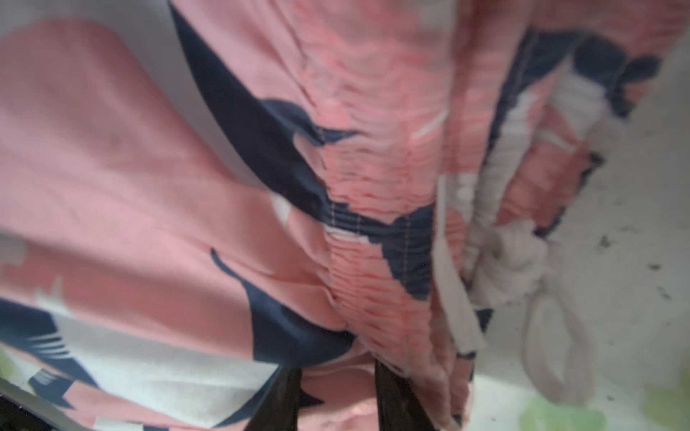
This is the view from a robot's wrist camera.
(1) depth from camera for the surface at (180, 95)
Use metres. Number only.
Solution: 0.061
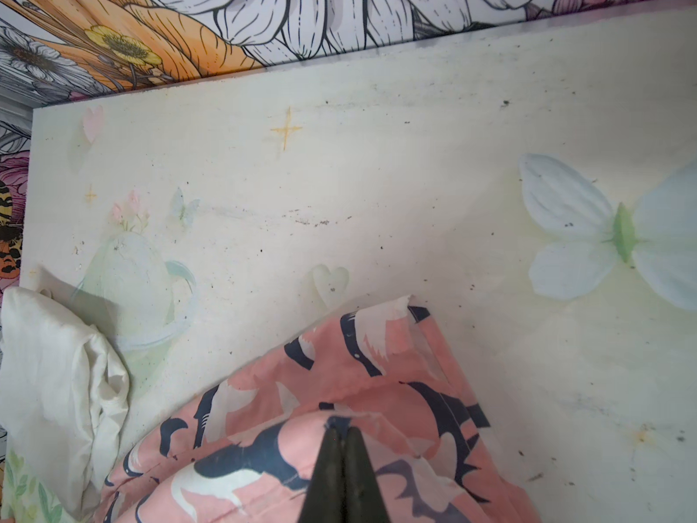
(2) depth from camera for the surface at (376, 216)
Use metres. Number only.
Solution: 0.233
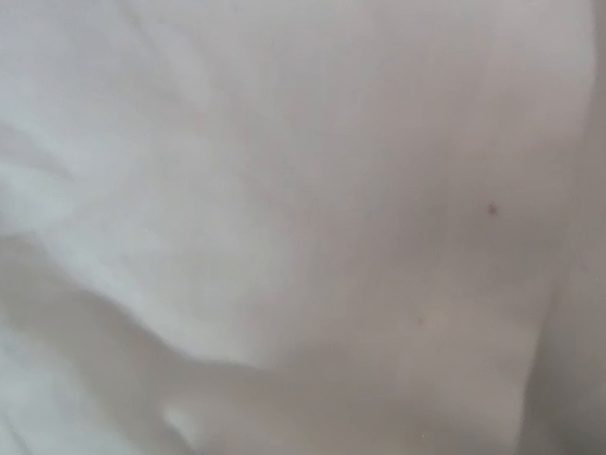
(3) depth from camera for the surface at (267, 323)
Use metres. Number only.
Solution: 0.114
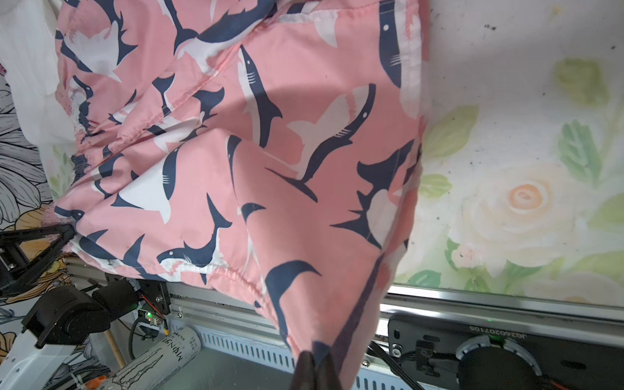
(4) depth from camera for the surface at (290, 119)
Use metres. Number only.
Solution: 0.259
